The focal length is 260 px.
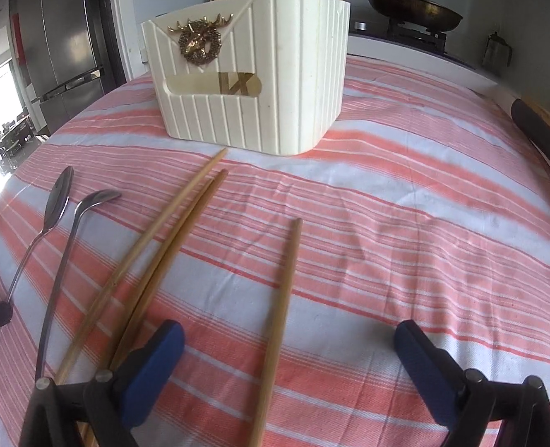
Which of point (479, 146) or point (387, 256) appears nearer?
point (387, 256)

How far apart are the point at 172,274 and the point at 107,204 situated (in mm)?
100

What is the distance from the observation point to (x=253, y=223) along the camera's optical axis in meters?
0.148

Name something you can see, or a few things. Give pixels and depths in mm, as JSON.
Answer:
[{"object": "cream ribbed holder box", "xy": [252, 81], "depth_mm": 156}, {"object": "single chopstick", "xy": [281, 321], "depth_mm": 109}]

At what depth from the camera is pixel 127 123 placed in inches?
10.84

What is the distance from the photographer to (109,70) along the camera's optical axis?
626 millimetres

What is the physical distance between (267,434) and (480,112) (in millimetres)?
513

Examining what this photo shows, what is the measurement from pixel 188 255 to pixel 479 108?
520 mm

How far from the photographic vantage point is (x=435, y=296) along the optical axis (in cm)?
10.9

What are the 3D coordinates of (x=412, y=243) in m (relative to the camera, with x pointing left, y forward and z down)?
(-0.080, 0.132, 0.010)

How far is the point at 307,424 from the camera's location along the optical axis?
0.077 m

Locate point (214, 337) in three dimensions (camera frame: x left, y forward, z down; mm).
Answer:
(28, 105, 51)

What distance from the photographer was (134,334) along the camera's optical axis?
0.341ft

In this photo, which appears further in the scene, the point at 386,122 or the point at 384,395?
the point at 386,122

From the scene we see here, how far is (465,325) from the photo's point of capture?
0.095 meters

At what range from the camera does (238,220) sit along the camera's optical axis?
150 mm

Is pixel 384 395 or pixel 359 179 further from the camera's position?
pixel 359 179

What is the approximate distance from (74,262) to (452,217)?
26.4 centimetres
